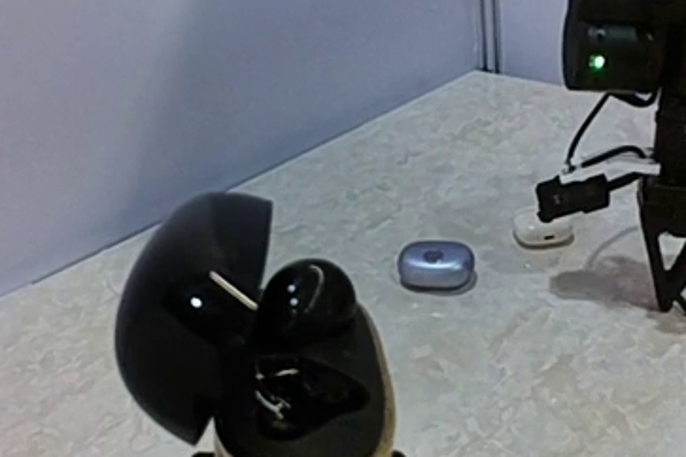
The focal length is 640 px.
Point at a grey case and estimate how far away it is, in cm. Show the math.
Position in the image: (428, 263)
Opposite edges: (397, 265), (473, 265)
Apparent size = 473 − 397 = 76 px
True size ≈ 6.1 cm
Distance = focal length × true size / apparent size = 640 × 6.1 / 76 = 51.4 cm
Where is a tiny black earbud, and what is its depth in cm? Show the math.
Position in the image: (307, 304)
Opposite edges: (286, 267), (312, 340)
Apparent size = √((312 − 286)² + (340 − 267)²) = 77 px
True size ≈ 1.0 cm
Distance = focal length × true size / apparent size = 640 × 1.0 / 77 = 8.3 cm
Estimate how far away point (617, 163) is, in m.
0.410
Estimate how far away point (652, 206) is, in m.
0.381
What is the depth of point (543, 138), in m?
0.736
